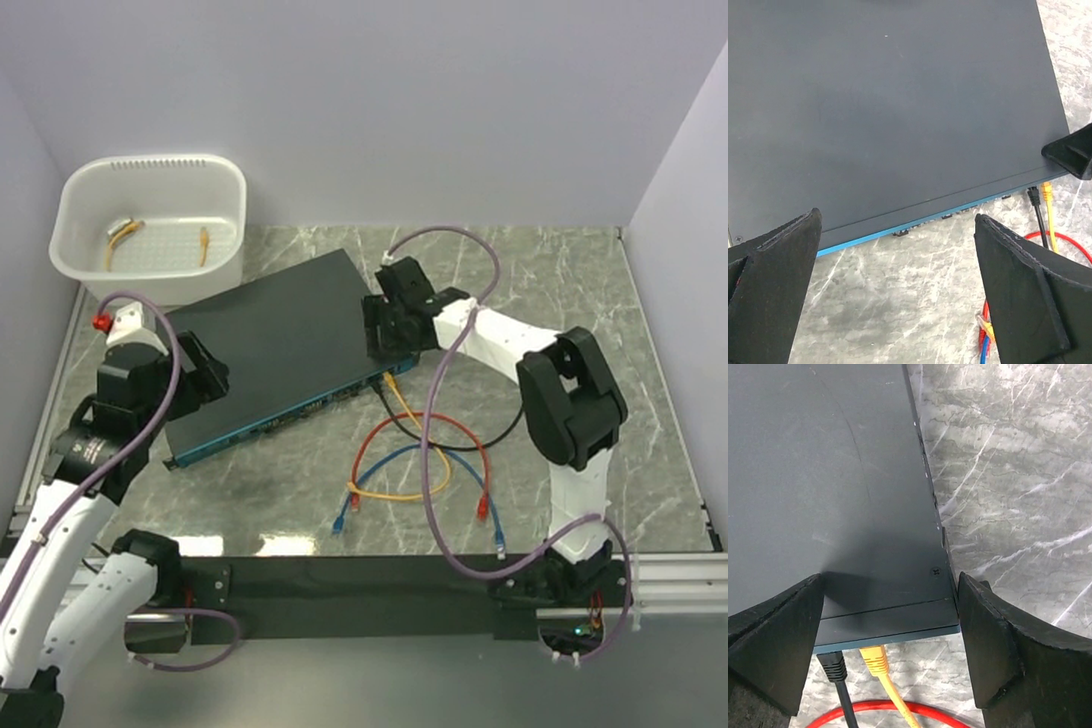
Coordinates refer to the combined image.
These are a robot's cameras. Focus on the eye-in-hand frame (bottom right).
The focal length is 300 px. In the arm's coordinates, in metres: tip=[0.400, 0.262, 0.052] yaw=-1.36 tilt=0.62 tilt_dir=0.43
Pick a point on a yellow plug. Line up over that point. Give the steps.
Yellow plug: at (874, 658)
Where the gripper would land: (888, 581)
Error right in the picture ≈ -0.012 m
Error up in the picture ≈ -0.055 m
Picture right, in the arm's axes = (cos(yaw), sin(yaw)) = (cos(-1.36), sin(-1.36)) = (0.209, -0.978)
Picture up, in the arm's axes = (-sin(yaw), cos(yaw)) = (0.978, 0.209)
Move = error right * picture right + error up * picture up = -0.012 * (0.209, -0.978) + (-0.055) * (0.978, 0.209) = (-0.056, 0.000) m
Target = tip + move = (0.400, 0.262) + (-0.056, 0.000) = (0.344, 0.262) m
Length of the move = sqrt((-0.056)^2 + 0.000^2) = 0.056 m
Lined up already (within 0.02 m)? 0.056 >= 0.02, so no
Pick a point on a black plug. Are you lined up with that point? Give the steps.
Black plug: at (833, 667)
Where the gripper would land: (888, 581)
Error right in the picture ≈ -0.037 m
Error up in the picture ≈ -0.063 m
Picture right, in the arm's axes = (cos(yaw), sin(yaw)) = (cos(-1.36), sin(-1.36)) = (0.209, -0.978)
Picture up, in the arm's axes = (-sin(yaw), cos(yaw)) = (0.978, 0.209)
Move = error right * picture right + error up * picture up = -0.037 * (0.209, -0.978) + (-0.063) * (0.978, 0.209) = (-0.069, 0.023) m
Target = tip + move = (0.400, 0.262) + (-0.069, 0.023) = (0.331, 0.285) m
Length of the move = sqrt((-0.069)^2 + 0.023^2) = 0.073 m
Lined up (within 0.02 m)? 0.073 >= 0.02, so no
